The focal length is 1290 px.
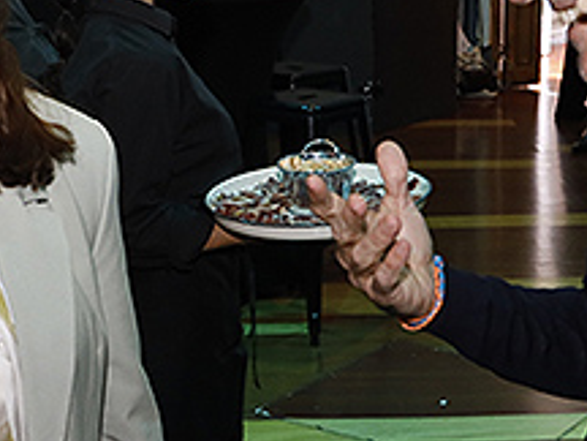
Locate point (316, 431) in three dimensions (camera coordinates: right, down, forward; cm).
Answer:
(7, 62, 377)

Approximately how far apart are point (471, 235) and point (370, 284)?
417 centimetres

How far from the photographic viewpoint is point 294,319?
474 cm

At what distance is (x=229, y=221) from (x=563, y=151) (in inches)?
209

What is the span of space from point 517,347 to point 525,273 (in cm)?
361

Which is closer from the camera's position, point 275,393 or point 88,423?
point 88,423

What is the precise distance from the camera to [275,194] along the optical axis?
240 cm

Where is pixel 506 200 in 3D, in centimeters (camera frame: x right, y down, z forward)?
(102, -10, 613)

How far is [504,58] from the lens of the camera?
935cm

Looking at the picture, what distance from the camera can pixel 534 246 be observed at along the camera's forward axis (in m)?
5.34

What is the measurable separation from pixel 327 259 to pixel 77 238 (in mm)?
4124

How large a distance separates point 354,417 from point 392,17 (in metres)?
4.17

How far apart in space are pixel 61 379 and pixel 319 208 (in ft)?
1.05

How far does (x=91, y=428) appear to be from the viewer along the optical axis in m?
1.39

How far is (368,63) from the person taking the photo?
7502 millimetres

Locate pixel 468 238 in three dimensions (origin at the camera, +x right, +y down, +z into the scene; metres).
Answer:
(0.75, 0.08, 5.46)

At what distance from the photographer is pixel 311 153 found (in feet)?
8.87

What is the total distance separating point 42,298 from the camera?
1319mm

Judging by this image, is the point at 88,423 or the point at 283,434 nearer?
the point at 88,423

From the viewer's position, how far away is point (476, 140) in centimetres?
752
